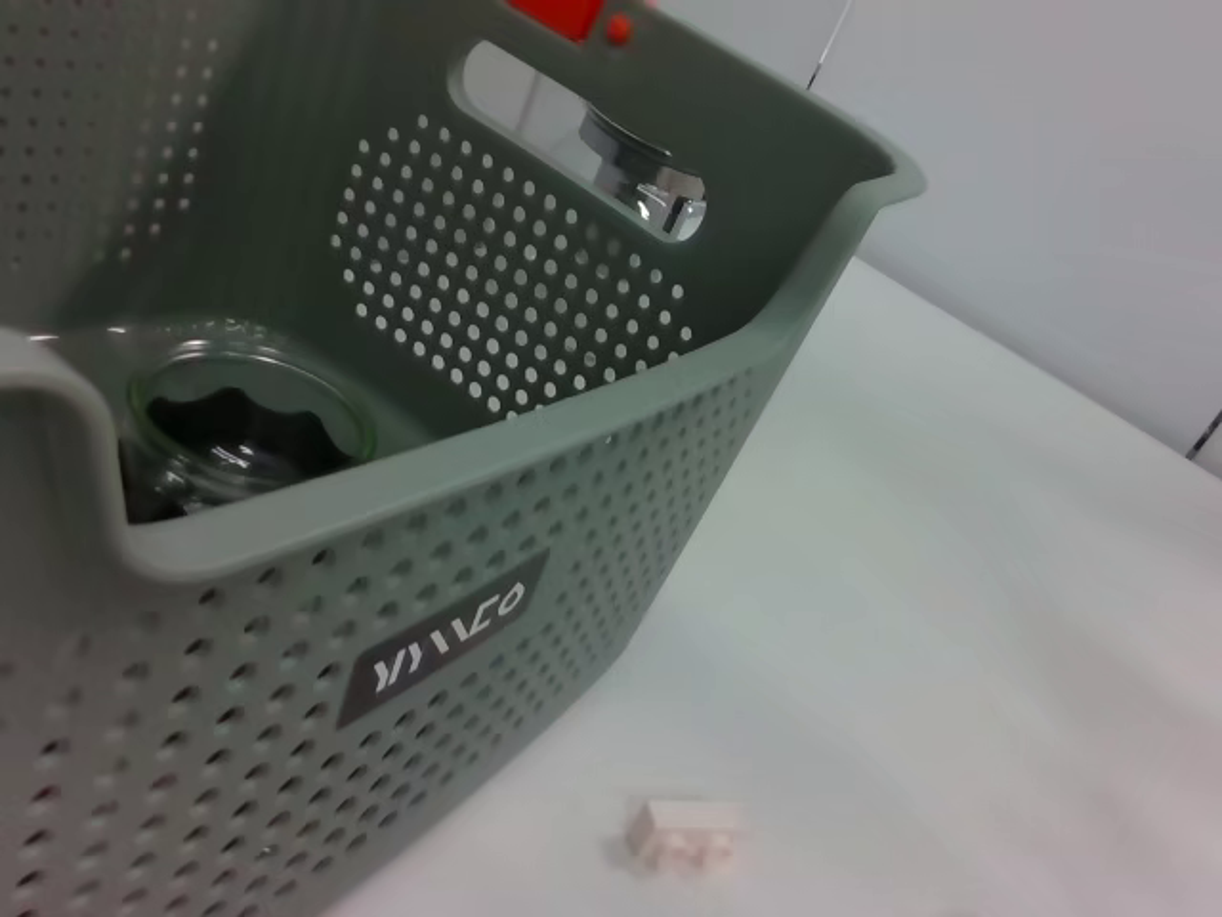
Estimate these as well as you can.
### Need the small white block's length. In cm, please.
~3.4 centimeters.

